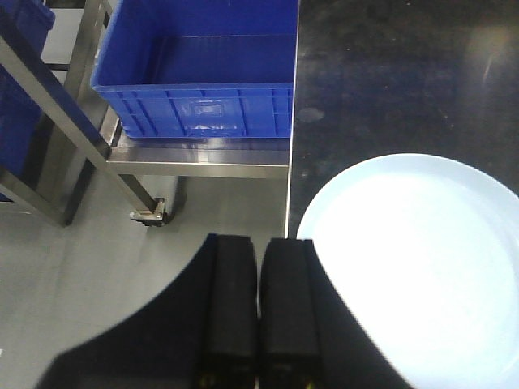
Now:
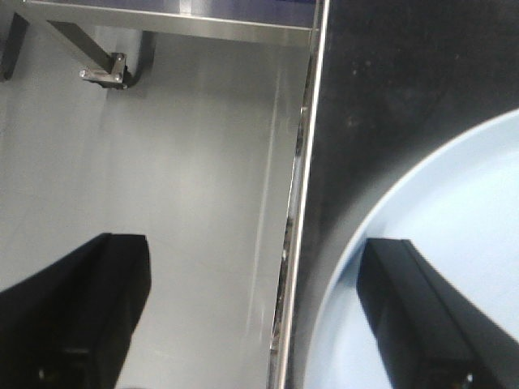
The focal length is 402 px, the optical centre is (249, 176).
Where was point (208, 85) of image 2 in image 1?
[228, 219]
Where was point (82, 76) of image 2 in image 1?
[131, 216]
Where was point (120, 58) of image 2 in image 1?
[161, 201]
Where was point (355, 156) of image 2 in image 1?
[306, 185]
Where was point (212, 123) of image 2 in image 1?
hidden
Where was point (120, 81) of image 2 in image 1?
[161, 218]
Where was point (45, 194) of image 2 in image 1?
[88, 320]
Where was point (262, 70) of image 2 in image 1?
[272, 205]
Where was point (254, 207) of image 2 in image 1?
hidden
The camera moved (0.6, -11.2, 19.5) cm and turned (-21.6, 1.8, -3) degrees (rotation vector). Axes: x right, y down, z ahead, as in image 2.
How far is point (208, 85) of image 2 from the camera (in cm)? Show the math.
In image 1: (228, 219)
Lens distortion: small
Corrected for the turn = (228, 219) rotated by (21.6, -1.8, 3) degrees = (216, 63)
Shift in y = 63 - 85 = -22 px
Pixels from centre = 63 - 176 = -113 px
Depth = (focal length * move down - pixels from centre * move ahead) / shift = (402 * (-11.2) - (-113) * 19.5) / (-22) = (-4502.4 - (-2203.5)) / (-22) = -2298.9 / (-22) = 104.5 cm
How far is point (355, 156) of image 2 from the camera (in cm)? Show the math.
In image 1: (306, 185)
Lens distortion: small
Corrected for the turn = (306, 185) rotated by (21.6, -1.8, 3) degrees = (300, 30)
Shift in y = 30 - 156 = -126 px
Pixels from centre = 30 - 176 = -146 px
Depth = (focal length * move down - pixels from centre * move ahead) / shift = (402 * (-11.2) - (-146) * 19.5) / (-126) = (-4502.4 - (-2847)) / (-126) = -1655.4 / (-126) = 13.1 cm
